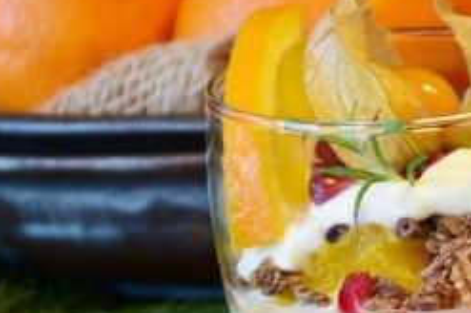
> What distance separates the glass rim at (430, 123) from the camera?
50.5 cm
